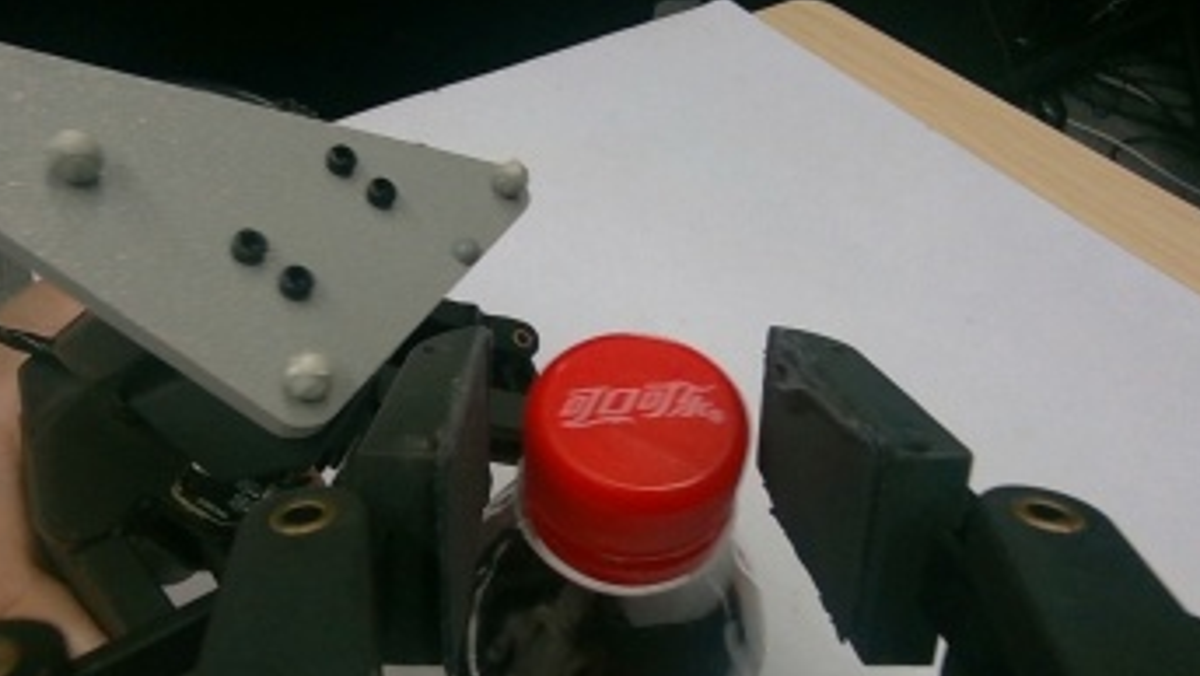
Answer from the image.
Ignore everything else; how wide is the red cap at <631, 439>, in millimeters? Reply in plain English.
Approximately 26 millimeters.
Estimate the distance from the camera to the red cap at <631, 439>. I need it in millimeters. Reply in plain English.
I'd estimate 92 millimeters.
